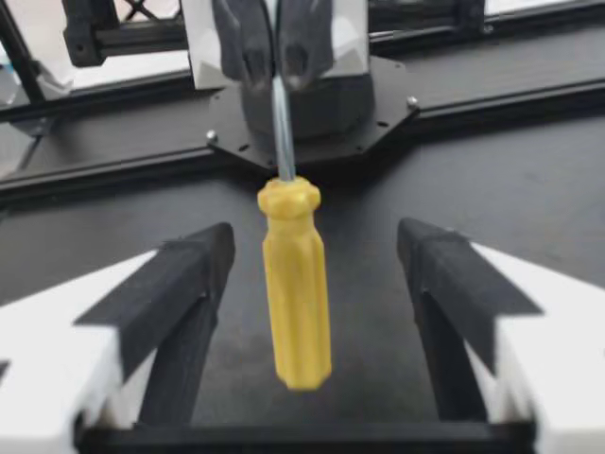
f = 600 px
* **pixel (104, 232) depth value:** 0.532 m.
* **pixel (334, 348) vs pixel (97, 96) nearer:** Pixel (334, 348).
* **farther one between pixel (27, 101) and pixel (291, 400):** Pixel (27, 101).
